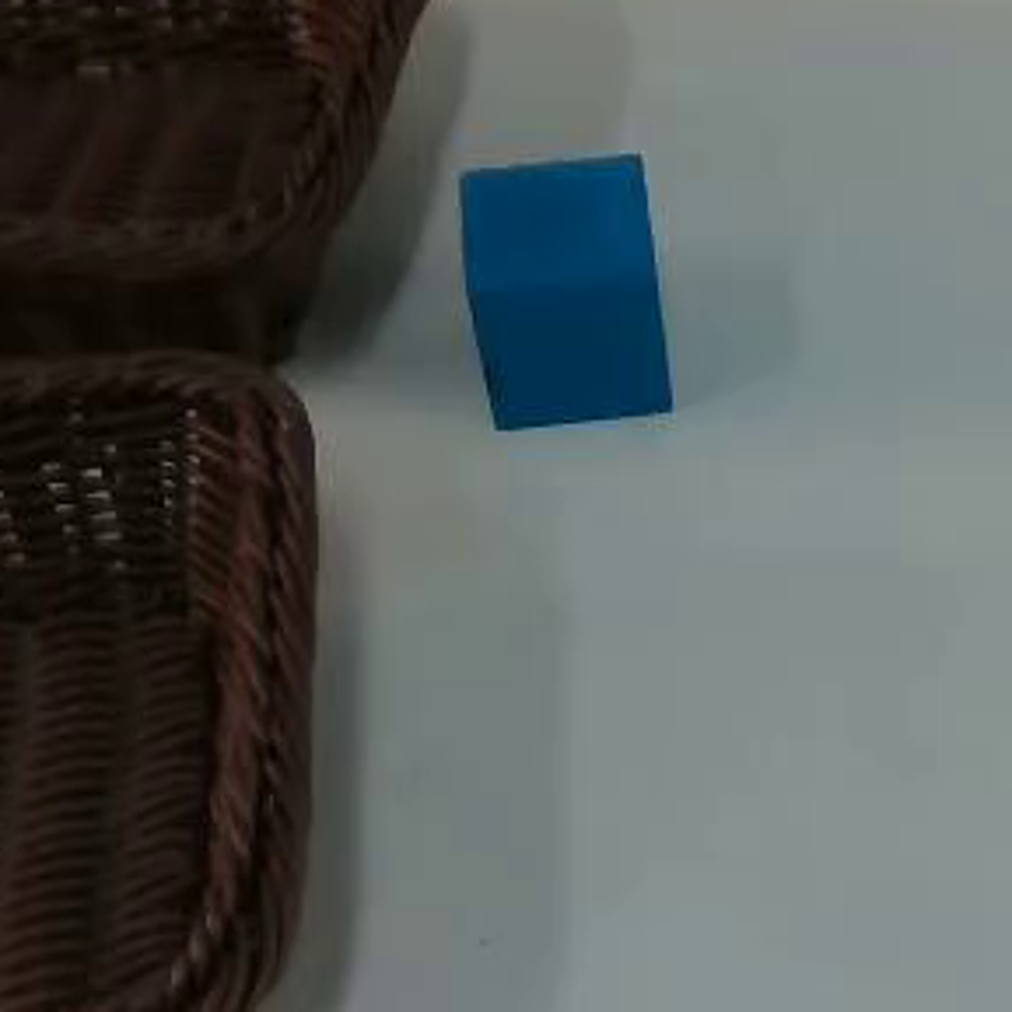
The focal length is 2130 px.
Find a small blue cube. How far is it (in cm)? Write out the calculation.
Position in the image: (558, 243)
Opposite edges: (549, 165), (577, 419)
Apparent span = √((577 − 549)² + (419 − 165)²) = 256 px
True span ≈ 6.6 cm
Distance = focal length × true span / apparent span = 2130 × 6.6 / 256 = 54.9 cm
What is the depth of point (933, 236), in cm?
61.9
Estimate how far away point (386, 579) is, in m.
0.54
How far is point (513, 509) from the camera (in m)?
0.56
